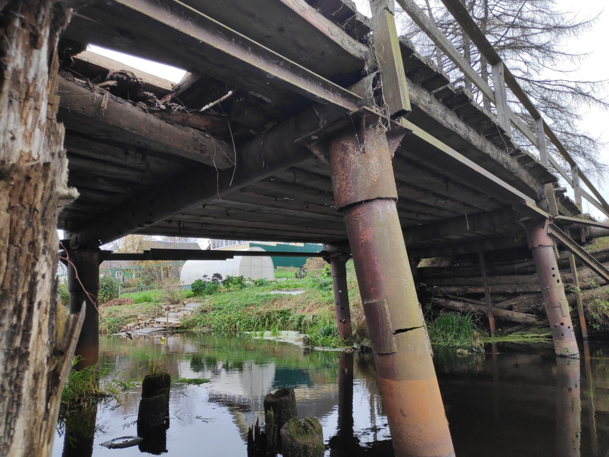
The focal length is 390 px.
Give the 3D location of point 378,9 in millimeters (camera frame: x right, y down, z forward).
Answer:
(595, -1760, 3137)

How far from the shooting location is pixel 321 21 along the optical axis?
268 centimetres

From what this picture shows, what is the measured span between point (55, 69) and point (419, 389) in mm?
2566

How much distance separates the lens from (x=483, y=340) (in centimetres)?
930

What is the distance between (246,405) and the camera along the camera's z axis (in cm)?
514

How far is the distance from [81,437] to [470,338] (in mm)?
7889

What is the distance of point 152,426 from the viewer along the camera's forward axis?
4402mm

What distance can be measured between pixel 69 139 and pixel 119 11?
191 cm

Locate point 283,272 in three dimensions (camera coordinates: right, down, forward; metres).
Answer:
(-1.54, 3.16, 28.34)

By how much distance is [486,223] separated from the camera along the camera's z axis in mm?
7496

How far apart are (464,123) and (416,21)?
1.39 metres

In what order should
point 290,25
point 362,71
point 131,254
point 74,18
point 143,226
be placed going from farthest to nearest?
point 131,254 > point 143,226 > point 362,71 > point 290,25 > point 74,18

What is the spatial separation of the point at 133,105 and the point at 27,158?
1.77 metres

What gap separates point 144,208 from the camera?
4938 mm

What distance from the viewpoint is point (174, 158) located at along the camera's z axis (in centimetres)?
411

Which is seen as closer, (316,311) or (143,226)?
(143,226)

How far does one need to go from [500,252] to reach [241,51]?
10.3 meters

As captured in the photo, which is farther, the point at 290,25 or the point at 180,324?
the point at 180,324

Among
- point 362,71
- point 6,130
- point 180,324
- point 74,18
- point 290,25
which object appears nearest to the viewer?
point 6,130

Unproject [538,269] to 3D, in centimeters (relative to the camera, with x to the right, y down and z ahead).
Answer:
(424, 73, 707)

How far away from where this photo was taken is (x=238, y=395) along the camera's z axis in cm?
564

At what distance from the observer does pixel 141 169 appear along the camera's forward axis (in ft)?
13.9

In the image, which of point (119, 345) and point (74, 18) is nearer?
point (74, 18)
